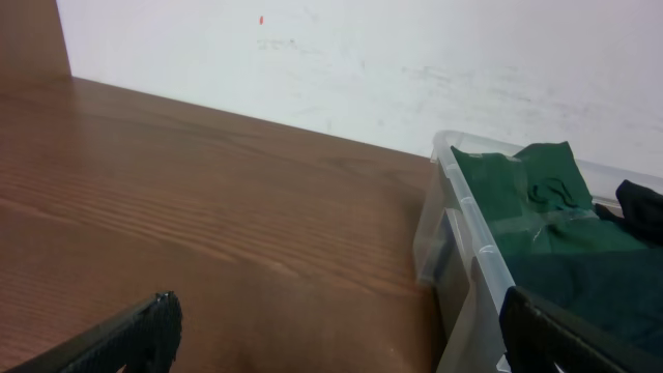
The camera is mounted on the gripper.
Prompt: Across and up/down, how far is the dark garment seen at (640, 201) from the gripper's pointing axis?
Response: The sideways and vertical offset from the gripper's axis to the dark garment seen at (640, 201) is 11.5 in right and 3.1 in down.

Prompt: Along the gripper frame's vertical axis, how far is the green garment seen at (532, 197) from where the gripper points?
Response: For the arm to point straight at the green garment seen at (532, 197), its up/down shift in the gripper's own frame is 2.5 in down.

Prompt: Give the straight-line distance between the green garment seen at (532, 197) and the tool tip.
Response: I estimate 10.4 in.

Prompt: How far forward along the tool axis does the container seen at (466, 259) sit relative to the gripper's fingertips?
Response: 4.3 in forward.

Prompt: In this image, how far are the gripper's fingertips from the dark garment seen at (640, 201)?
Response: Around 14.4 in to the dark garment seen at (640, 201).

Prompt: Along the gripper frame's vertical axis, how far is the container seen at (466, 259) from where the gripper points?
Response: The TCP, moving up or down in gripper coordinates to center on the container seen at (466, 259), needs to go 2.7 in down.

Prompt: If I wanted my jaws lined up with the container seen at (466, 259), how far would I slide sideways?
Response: For the container seen at (466, 259): 3.5 in right.

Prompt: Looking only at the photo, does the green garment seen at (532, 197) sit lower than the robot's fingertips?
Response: No.

